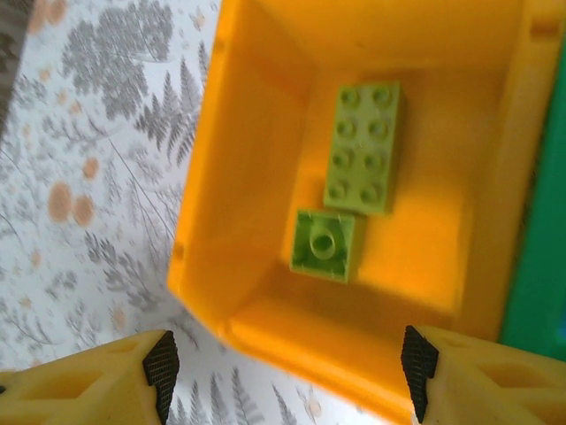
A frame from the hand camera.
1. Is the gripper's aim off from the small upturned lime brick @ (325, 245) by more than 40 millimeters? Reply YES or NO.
NO
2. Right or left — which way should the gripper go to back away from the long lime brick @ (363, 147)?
Left
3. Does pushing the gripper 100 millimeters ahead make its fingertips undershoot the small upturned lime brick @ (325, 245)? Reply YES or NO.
NO
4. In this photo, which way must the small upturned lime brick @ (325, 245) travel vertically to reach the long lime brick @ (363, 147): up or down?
Up
